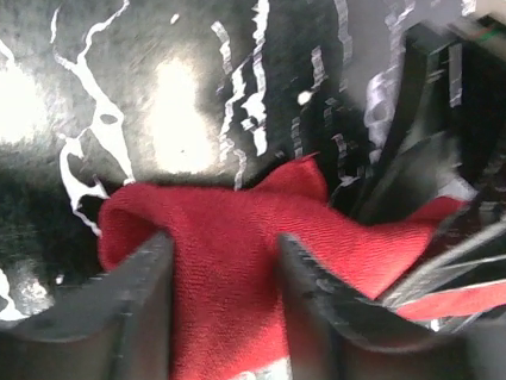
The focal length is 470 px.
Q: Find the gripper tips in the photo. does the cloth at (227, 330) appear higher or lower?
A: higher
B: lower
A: B
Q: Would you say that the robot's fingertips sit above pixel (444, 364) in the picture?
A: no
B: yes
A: B
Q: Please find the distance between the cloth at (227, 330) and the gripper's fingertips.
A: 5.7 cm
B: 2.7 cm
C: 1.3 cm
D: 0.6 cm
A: B
